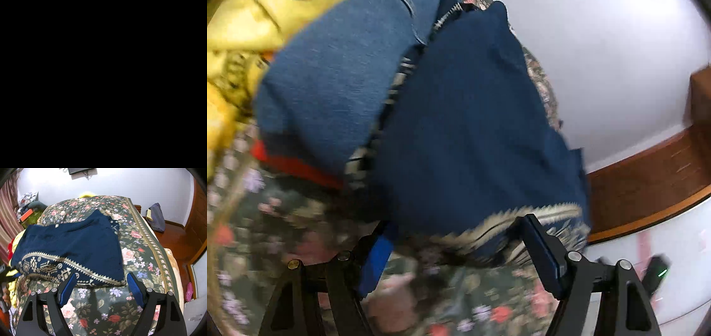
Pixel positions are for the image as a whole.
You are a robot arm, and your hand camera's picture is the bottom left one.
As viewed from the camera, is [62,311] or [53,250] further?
[53,250]

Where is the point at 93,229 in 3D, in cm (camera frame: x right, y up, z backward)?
(-2.0, 6.3, -20.9)

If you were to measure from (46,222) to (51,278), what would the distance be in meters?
0.465

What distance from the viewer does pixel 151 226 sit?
41.21 inches

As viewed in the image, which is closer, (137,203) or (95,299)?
(95,299)

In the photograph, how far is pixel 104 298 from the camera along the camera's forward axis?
14.8 centimetres

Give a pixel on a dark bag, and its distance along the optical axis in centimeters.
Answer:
(156, 218), 92.1 centimeters

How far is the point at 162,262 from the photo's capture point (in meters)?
0.180

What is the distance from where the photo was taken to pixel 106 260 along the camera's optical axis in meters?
0.164

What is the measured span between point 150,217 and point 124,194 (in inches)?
21.03

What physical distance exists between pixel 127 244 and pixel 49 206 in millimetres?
723

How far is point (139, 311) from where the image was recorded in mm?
116

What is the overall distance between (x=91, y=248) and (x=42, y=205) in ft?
5.434

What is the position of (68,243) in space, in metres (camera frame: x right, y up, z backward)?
(-0.082, 0.026, -0.190)

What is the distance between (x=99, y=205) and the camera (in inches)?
15.75

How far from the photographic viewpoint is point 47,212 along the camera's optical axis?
439 millimetres

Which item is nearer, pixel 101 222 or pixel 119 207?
pixel 101 222

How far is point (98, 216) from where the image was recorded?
9.39 inches

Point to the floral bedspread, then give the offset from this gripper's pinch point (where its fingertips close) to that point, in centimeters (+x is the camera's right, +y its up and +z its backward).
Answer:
(135,251), offset (9.9, 4.3, -8.5)

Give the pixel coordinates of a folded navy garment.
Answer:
[72,243]
